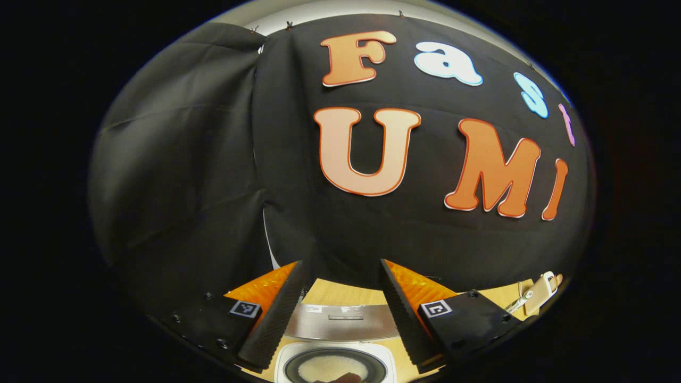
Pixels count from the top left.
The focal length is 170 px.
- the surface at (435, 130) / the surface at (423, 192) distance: 21.8 centimetres.
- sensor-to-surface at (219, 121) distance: 43.2 centimetres.
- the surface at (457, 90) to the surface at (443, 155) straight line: 25.1 centimetres.
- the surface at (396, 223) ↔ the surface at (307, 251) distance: 47.4 centimetres.
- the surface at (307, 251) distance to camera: 78.1 centimetres.
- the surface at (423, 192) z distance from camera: 47.7 centimetres.
